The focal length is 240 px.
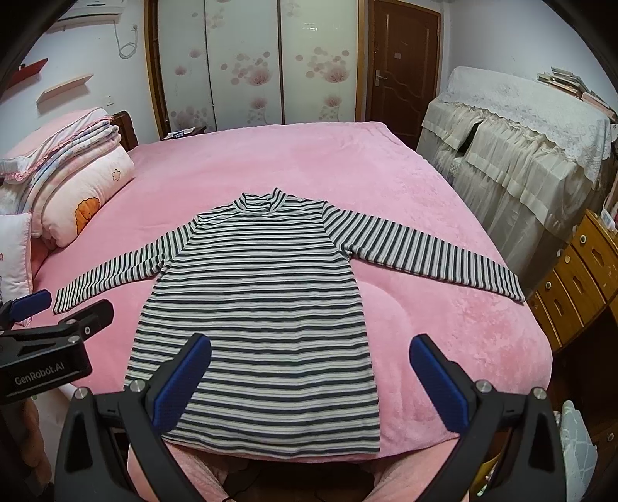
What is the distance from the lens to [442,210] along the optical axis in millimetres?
606

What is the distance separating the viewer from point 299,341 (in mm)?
356

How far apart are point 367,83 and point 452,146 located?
5.355ft

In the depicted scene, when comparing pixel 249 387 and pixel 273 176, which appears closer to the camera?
pixel 249 387

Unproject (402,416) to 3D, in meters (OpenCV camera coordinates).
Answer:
(0.133, 0.219, 0.276)

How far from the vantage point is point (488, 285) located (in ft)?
1.313

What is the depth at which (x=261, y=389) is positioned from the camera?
0.301 metres

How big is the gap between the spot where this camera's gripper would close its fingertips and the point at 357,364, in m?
0.234

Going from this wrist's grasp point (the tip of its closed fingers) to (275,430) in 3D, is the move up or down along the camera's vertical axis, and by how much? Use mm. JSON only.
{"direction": "down", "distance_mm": 186}

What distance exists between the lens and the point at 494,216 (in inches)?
37.04

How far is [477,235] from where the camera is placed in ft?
1.752

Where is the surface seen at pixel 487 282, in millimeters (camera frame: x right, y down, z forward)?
(381, 35, 408)

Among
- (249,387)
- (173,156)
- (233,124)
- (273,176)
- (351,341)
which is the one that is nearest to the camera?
(249,387)

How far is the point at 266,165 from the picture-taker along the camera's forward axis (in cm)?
85.7

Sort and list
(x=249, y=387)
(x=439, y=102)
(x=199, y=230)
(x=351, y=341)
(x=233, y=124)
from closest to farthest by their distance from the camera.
1. (x=249, y=387)
2. (x=351, y=341)
3. (x=199, y=230)
4. (x=439, y=102)
5. (x=233, y=124)

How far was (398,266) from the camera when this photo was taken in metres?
0.453

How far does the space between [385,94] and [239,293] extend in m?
2.917

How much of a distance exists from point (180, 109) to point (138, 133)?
1.737ft

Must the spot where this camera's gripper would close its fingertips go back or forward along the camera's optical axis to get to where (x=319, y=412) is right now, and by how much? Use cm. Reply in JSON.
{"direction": "forward", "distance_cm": 15.0}

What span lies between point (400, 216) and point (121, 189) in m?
1.259

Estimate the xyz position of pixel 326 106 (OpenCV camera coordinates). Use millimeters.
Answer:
(139, -1506, 1862)

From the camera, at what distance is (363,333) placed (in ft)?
1.176

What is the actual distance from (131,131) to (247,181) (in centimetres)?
164.2

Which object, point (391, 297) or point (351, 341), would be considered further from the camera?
point (391, 297)

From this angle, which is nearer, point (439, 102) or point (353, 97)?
point (439, 102)

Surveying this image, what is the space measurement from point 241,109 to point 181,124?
706 mm

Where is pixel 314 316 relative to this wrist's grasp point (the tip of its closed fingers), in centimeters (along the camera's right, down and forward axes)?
(0.5, 4.7, 25.7)
